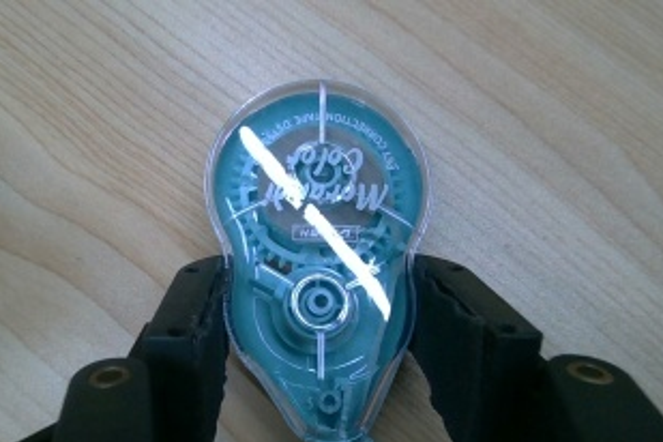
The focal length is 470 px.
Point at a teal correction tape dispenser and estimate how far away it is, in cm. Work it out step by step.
Location: (318, 189)
Edge pixels: (228, 297), (413, 297)
Size in the image = 413 − 228 = 185 px
Actual size ≈ 3.6 cm
Distance from the camera = focal length × actual size ÷ size in the image = 470 × 3.6 ÷ 185 = 9.1 cm
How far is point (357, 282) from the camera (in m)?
0.088
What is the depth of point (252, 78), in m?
0.130
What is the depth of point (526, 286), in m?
0.118
